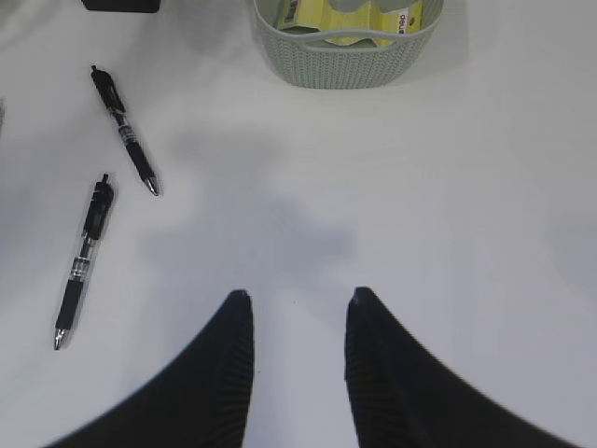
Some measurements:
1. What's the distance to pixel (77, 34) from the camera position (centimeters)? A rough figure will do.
46
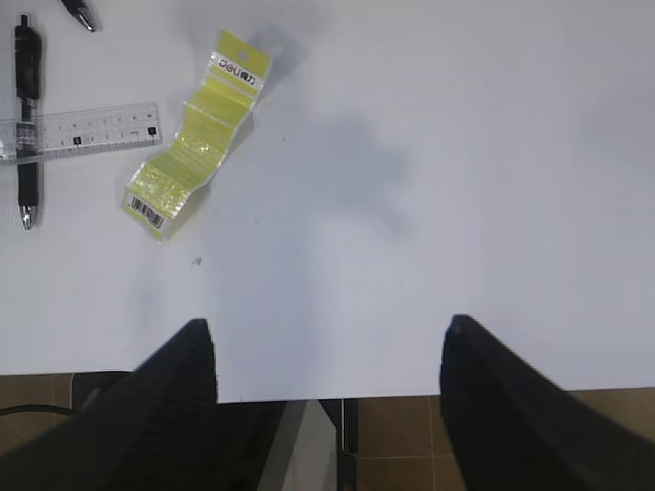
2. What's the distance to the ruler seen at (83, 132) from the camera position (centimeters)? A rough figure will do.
35
